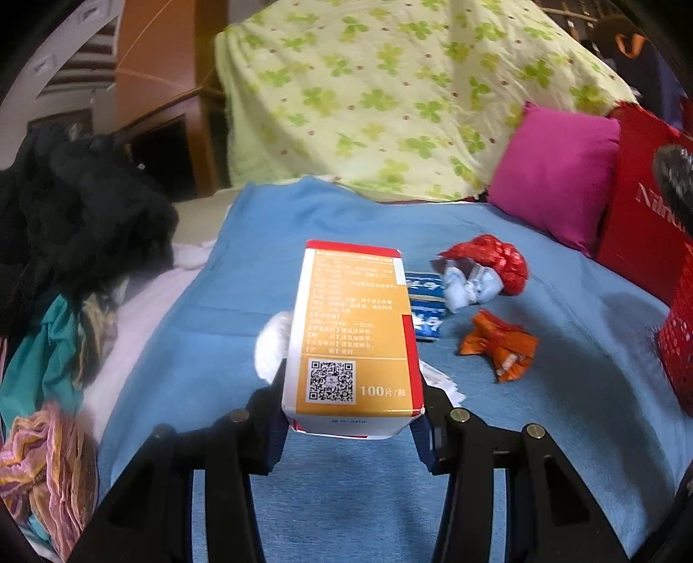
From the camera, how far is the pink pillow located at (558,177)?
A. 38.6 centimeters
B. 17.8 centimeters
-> A
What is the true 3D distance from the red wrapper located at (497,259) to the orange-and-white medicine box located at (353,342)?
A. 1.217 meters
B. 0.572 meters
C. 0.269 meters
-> C
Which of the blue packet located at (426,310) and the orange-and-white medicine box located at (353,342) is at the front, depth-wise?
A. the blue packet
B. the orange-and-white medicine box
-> B
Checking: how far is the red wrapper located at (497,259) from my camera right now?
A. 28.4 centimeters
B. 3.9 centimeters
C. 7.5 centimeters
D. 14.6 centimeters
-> A
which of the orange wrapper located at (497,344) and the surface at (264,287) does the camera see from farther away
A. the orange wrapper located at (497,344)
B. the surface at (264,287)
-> B
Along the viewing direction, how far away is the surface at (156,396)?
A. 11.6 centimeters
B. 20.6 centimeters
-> B
